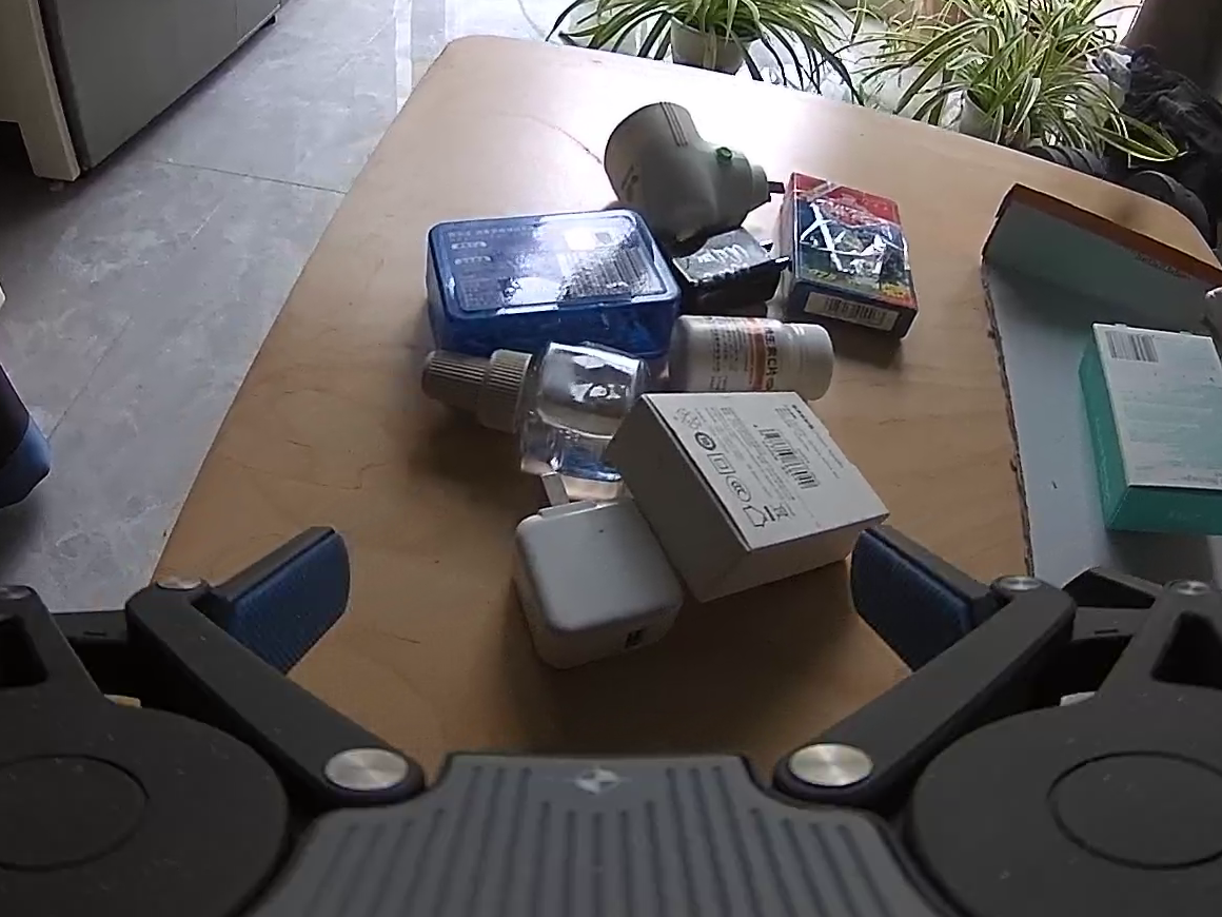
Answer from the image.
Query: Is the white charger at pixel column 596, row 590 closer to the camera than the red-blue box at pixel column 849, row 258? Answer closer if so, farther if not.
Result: closer
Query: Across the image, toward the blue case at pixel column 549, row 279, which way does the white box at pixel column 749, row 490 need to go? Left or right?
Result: left
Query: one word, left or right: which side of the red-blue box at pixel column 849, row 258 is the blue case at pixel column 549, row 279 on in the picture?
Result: left
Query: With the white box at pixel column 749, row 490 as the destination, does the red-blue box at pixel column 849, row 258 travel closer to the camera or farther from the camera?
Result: closer
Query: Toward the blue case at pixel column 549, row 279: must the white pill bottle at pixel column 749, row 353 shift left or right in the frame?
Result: left
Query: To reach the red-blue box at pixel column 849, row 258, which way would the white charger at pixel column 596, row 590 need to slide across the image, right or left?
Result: right
